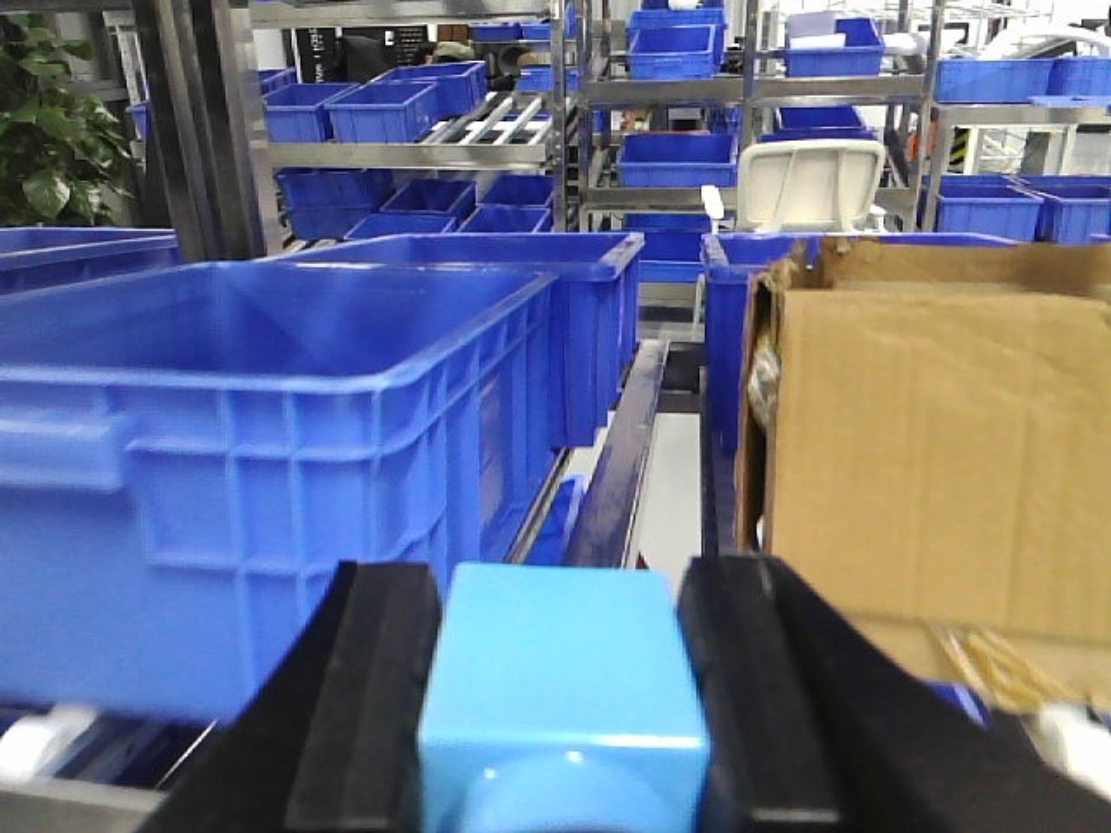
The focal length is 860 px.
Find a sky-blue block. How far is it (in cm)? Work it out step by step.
Pixel: (561, 721)
Opposite edges: (426, 698), (696, 698)
Apparent size = 696 - 426 = 270 px
True size ≈ 2.8 cm
Depth = focal length · true size / apparent size = 860 · 2.8 / 270 = 8.9 cm
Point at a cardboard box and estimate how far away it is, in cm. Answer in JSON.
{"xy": [927, 476], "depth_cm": 39.9}
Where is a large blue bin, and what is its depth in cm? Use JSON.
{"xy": [226, 429], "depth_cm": 32.9}
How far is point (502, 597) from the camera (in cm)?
10.5
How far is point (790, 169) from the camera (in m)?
2.505
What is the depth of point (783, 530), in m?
0.423
